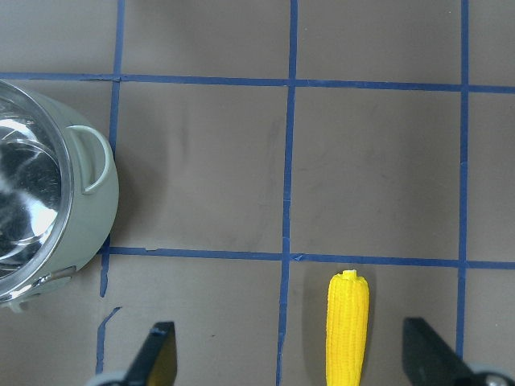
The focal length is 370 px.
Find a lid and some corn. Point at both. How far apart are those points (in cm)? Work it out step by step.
Lid: at (33, 150), depth ~ 46.1 cm
Corn: at (348, 297), depth ~ 45.4 cm
Offset across the image ~ 42.7 cm
Depth offset = 46.1 - 45.4 = 0.7 cm
Straight-line distance = sqrt(offset across the image**2 + depth offset**2) = sqrt(42.7**2 + 0.7**2) = 42.7 cm
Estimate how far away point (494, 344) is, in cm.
49.2
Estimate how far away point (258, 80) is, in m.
0.51
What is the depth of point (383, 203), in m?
0.50
